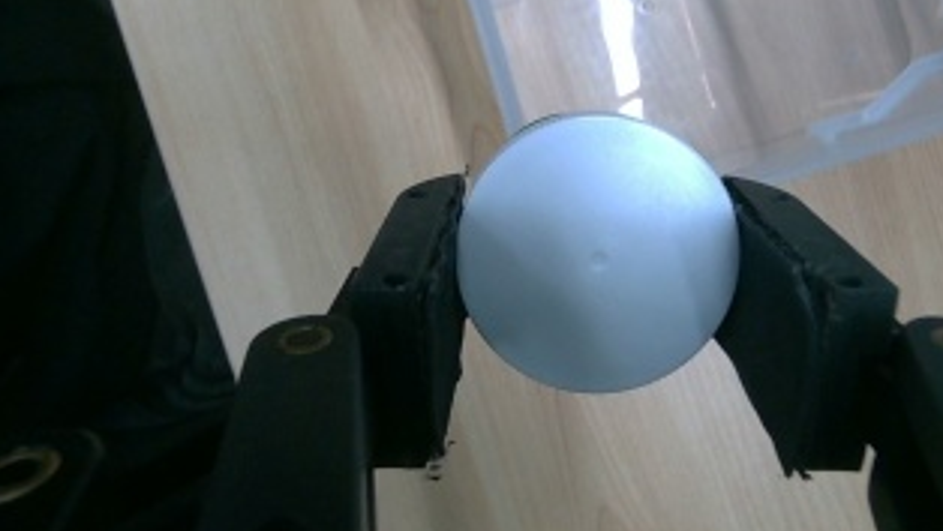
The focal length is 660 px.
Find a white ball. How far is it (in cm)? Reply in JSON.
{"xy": [599, 226], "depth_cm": 8.7}
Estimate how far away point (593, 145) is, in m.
0.09
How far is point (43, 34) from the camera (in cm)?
31.9
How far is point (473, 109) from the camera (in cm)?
28.4
